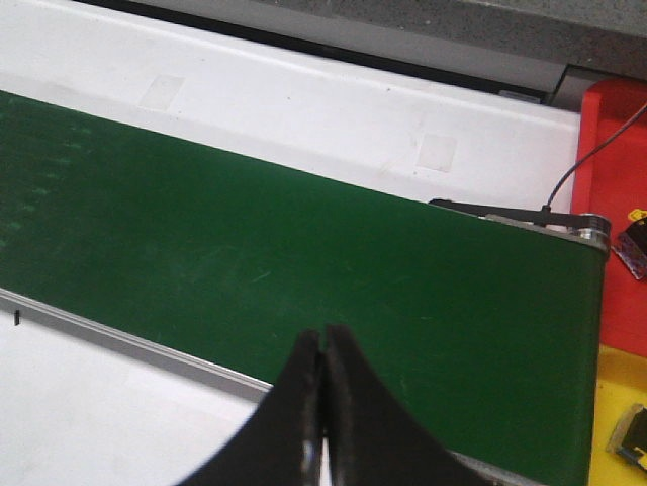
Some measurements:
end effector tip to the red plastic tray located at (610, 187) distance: 15.5 inches.
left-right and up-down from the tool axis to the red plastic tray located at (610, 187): 9.3 inches right / 1.7 inches down.
